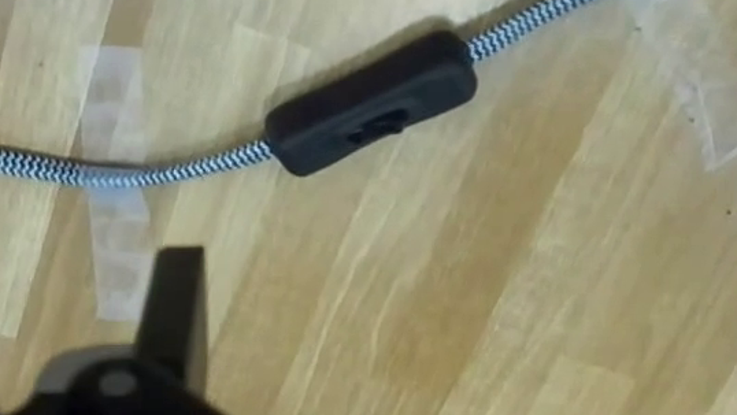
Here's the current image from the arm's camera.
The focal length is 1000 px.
> Work out how far the switch at <371, 103> is from the camera's viewpoint. Use cm.
26.3 centimetres
> Camera distance of point <311, 234> in cm?
30.1 centimetres
> Please report the distance between the lens and point <486, 11>. Use cm.
27.2 centimetres
> Give me the depth of point <396, 275>. Use cm.
30.8 centimetres
